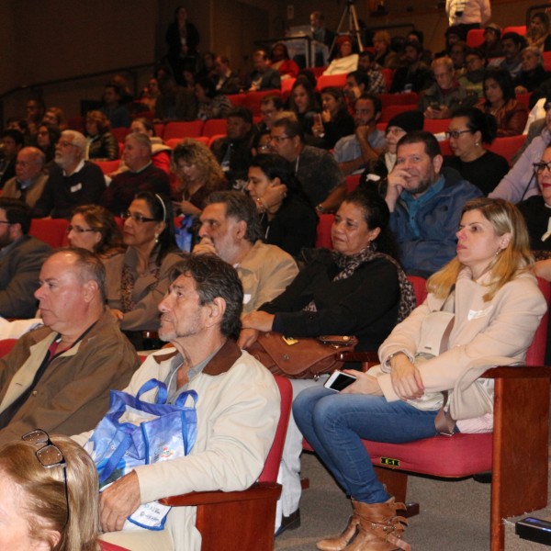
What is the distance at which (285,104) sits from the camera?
8.27 metres

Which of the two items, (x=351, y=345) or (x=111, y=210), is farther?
(x=111, y=210)

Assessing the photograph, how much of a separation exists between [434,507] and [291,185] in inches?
72.6

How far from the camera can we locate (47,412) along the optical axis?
8.07 feet

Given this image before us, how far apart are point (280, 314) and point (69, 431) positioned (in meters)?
0.98

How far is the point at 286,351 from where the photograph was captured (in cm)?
300

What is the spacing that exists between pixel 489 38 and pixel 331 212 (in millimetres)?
5056

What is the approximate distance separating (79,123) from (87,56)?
2.29 m

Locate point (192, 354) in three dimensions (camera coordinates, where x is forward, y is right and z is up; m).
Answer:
(2.31, -0.22, -0.21)

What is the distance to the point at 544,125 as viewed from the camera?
4641 mm

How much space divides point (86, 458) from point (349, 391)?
147cm

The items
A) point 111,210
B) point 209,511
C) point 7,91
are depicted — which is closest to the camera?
point 209,511

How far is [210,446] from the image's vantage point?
2025mm

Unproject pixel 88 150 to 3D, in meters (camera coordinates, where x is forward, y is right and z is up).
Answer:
(8.02, -1.75, 1.17)

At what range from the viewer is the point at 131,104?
10.2 meters

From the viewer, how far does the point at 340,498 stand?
10.6ft

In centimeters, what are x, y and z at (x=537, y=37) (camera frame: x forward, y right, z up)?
(858, 262, 238)

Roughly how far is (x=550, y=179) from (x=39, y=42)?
10.7 metres

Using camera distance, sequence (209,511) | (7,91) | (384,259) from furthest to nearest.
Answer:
1. (7,91)
2. (384,259)
3. (209,511)

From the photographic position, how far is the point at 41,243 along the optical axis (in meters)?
4.42

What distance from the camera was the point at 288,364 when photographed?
2.96 meters

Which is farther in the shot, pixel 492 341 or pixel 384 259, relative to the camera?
pixel 384 259
